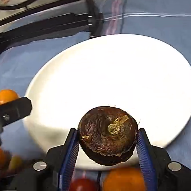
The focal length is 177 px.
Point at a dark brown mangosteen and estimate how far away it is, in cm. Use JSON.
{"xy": [108, 135], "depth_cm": 11.0}
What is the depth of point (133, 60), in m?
0.312
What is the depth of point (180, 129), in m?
0.174
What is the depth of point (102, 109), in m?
0.122
